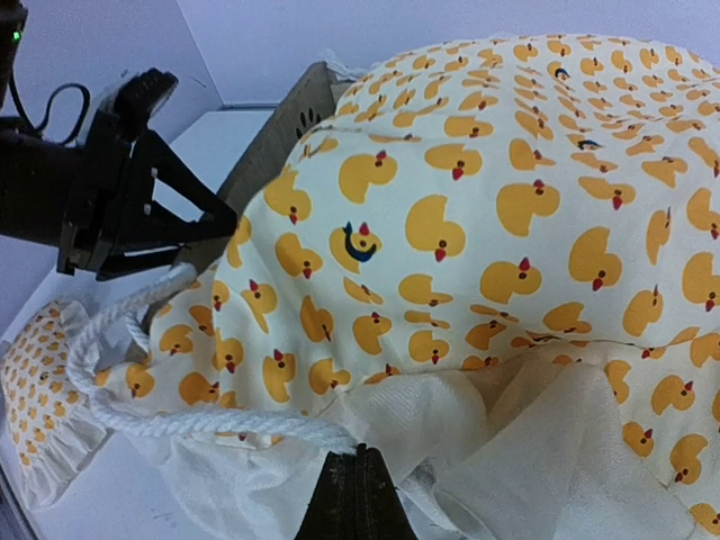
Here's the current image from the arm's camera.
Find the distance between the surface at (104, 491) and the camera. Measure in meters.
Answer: 0.273m
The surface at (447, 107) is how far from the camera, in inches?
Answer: 5.2in
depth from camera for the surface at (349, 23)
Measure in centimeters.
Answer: 49.1cm
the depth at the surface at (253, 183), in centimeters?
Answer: 26.5cm
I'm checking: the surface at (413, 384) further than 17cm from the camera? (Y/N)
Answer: N
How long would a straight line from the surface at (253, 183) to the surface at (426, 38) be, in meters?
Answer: 0.363m
